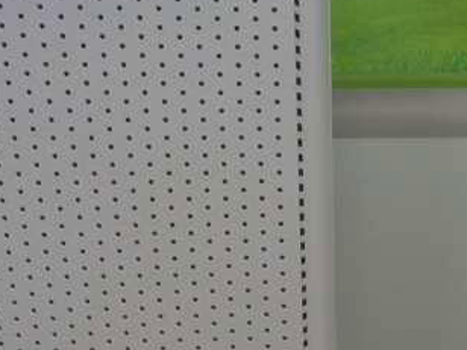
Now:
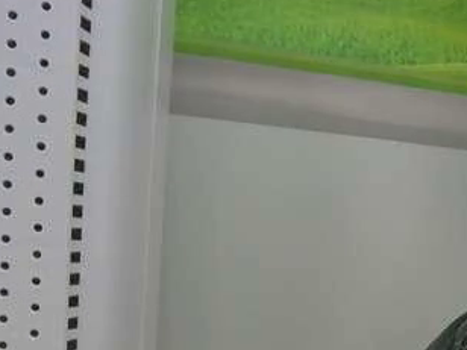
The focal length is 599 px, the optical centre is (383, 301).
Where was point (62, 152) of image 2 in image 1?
[294, 227]
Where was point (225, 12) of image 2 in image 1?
[357, 50]
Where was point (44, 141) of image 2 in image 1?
[283, 222]
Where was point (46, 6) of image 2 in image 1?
[278, 138]
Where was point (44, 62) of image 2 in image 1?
[279, 173]
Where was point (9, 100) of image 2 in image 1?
[261, 199]
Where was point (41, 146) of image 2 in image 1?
[281, 224]
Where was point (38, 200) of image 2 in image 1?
[282, 258]
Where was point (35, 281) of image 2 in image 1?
[283, 307]
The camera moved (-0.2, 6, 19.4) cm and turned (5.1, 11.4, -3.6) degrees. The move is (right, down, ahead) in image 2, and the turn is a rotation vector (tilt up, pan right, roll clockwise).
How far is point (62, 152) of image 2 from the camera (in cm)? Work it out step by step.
Match in image 1: (294, 227)
Lens distortion: small
With the camera's turn undone = (294, 227) rotated by (-5.1, -11.4, 3.6) degrees = (171, 269)
Parallax in y = 269 - 152 = 117 px
Pixels from centre = 269 - 301 = -32 px
Depth = (focal length * move down - pixels from centre * move ahead) / parallax = (599 * 6 - (-32) * 19.4) / 117 = (3594 - (-620.8)) / 117 = 4214.8 / 117 = 36.0 cm
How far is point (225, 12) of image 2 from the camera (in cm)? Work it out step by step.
Match in image 1: (357, 50)
Lens distortion: small
With the camera's turn undone = (357, 50) rotated by (-5.1, -11.4, 3.6) degrees = (252, 100)
Parallax in y = 100 - 12 = 88 px
Pixels from centre = 100 - 301 = -201 px
Depth = (focal length * move down - pixels from centre * move ahead) / parallax = (599 * 6 - (-201) * 19.4) / 88 = (3594 - (-3899.4)) / 88 = 7493.4 / 88 = 85.2 cm
